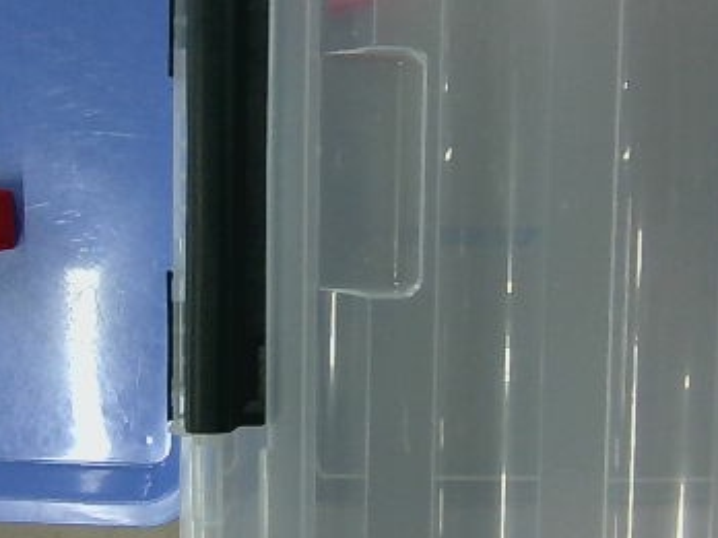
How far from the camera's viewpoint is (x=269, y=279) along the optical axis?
33.4 centimetres

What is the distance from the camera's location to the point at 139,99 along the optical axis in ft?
1.606

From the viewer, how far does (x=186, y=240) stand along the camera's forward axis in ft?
1.077

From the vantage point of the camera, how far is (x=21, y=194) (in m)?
0.490

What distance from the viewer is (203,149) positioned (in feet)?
1.062

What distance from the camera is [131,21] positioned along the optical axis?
1.595ft

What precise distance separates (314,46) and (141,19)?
7.44 inches

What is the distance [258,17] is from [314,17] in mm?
19

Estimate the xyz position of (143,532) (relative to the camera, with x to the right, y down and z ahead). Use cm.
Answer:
(-11.5, 14.1, 50.8)

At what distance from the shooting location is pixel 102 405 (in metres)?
0.501

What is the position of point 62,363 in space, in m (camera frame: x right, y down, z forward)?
(-0.156, 0.050, 0.498)

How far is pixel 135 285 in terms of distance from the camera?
1.630ft

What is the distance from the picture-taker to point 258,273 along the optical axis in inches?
13.13

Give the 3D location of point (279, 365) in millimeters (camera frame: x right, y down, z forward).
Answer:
(-28, 34, 338)

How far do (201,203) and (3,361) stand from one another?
0.228 m

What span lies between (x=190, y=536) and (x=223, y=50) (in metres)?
0.171
